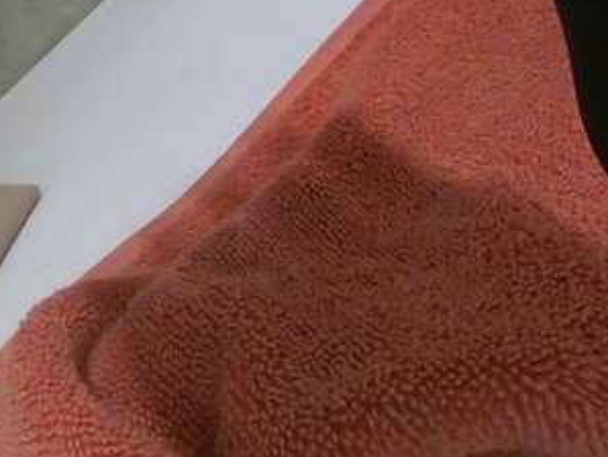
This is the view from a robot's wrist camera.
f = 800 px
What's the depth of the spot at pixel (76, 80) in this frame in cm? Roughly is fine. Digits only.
53
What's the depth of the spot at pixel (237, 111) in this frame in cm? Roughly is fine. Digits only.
35
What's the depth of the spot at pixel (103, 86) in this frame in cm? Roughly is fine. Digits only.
49
